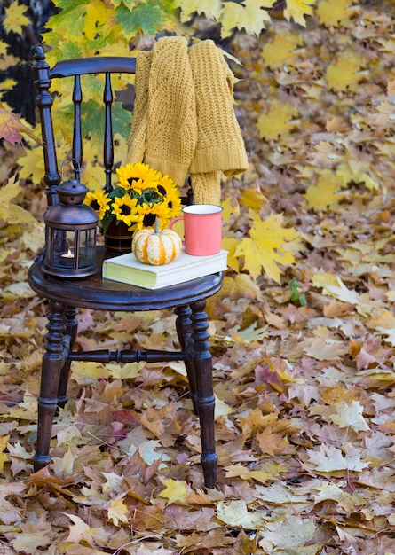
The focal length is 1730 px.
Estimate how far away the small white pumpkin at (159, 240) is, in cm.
356.7
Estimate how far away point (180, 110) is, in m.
3.808
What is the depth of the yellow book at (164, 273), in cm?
358.4
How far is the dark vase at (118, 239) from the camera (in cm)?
376.5
